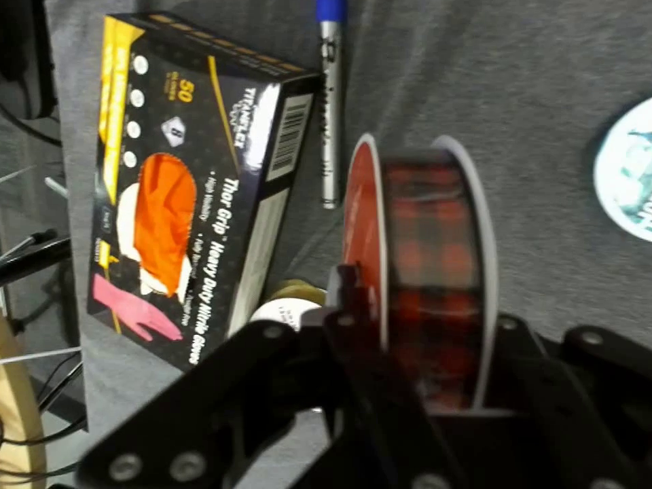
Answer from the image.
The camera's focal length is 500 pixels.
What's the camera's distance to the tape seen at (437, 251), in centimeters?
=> 12.3 centimeters.
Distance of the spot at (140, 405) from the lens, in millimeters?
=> 522 millimeters.
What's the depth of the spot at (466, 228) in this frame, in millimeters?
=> 125 millimeters.
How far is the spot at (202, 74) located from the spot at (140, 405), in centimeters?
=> 37.4 centimeters.
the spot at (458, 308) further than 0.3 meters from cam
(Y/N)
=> N.
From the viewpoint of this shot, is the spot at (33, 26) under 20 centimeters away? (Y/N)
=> N.
